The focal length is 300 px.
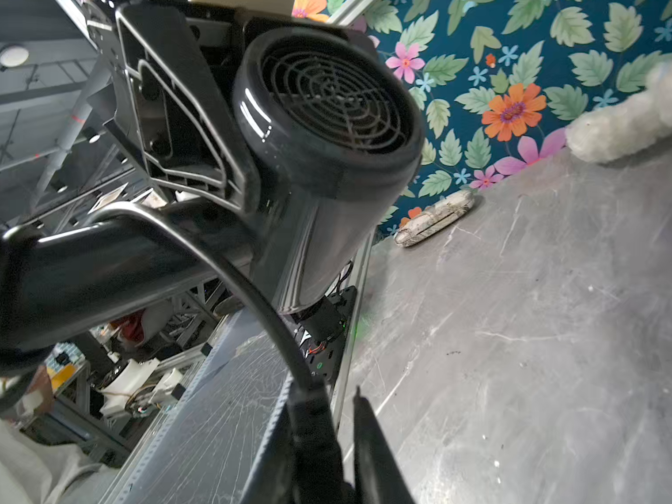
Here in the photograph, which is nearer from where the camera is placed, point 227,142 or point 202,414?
point 227,142

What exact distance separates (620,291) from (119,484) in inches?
34.77

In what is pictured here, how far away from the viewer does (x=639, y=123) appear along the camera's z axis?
0.361m

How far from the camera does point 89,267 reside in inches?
3.84

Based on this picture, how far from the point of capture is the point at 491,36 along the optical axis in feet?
1.705

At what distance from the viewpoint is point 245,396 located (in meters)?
0.553

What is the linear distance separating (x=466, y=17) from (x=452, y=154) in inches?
8.74

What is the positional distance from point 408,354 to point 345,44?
0.360 m

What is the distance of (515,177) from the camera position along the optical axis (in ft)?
1.795

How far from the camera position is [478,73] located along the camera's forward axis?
21.75 inches

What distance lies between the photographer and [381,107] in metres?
0.113

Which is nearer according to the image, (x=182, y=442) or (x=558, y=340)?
(x=558, y=340)

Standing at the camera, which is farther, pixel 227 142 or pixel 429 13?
pixel 429 13

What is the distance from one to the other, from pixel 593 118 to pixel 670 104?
0.064 metres

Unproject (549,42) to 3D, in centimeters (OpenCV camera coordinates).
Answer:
(35.2, -32.5, 50.7)

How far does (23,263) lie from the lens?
8.9cm

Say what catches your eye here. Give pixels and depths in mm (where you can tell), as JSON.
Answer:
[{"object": "black hair dryer", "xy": [321, 139], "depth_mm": 92}, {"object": "cord", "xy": [239, 282]}]

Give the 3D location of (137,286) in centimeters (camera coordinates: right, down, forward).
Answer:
(-7.4, 1.2, 10.7)
